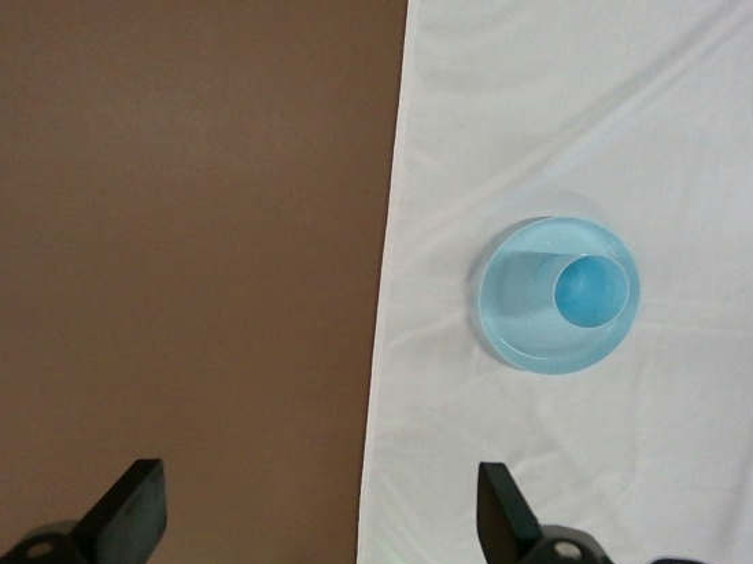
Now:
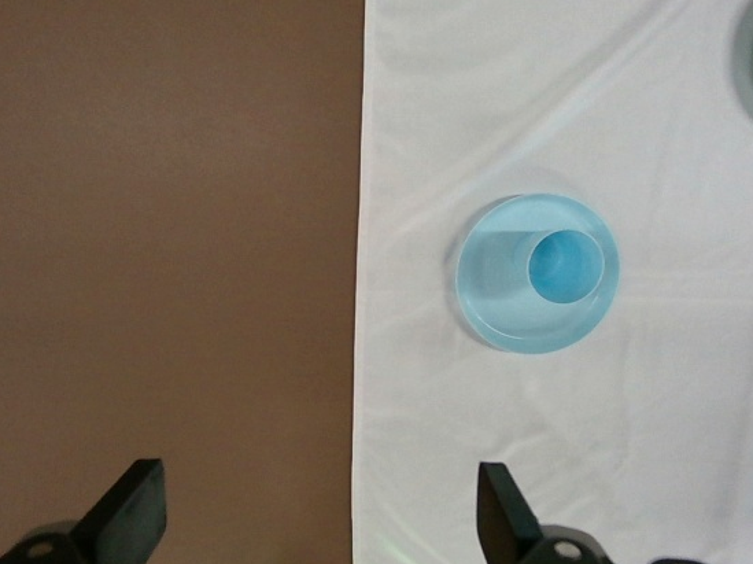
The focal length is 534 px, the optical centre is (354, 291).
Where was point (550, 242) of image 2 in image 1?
[576, 266]
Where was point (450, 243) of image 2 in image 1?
[475, 260]
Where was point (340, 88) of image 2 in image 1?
[376, 100]
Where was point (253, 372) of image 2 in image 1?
[269, 377]
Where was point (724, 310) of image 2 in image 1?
[739, 342]
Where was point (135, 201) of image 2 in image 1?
[163, 199]
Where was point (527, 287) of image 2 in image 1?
[549, 309]
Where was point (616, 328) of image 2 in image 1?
[632, 353]
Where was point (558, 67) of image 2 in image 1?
[593, 94]
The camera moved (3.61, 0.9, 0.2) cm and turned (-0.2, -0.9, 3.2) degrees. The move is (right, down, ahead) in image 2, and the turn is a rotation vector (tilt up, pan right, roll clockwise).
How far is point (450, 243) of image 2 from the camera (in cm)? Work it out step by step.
In image 1: (475, 260)
Lens distortion: small
Without the rotation = (475, 260) rotated by (0.2, 0.9, -3.2) degrees = (482, 251)
Disparity in x = 482 - 450 = 32 px
Pixels from centre = 482 - 354 = 128 px
Depth = (focal length · move right - pixels from centre · move ahead) / disparity = (534 · 3.61 - 128 · 0.2) / 32 = (1927.74 - 25.6) / 32 = 1902.14 / 32 = 59.4 cm
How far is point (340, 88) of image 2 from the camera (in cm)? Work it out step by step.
In image 1: (376, 100)
Lens distortion: small
Without the rotation = (376, 100) rotated by (0.2, 0.9, -3.2) degrees = (374, 97)
Disparity in x = 374 - 340 = 34 px
Pixels from centre = 374 - 354 = 20 px
Depth = (focal length · move right - pixels from centre · move ahead) / disparity = (534 · 3.61 - 20 · 0.2) / 34 = (1927.74 - 4) / 34 = 1923.74 / 34 = 56.6 cm
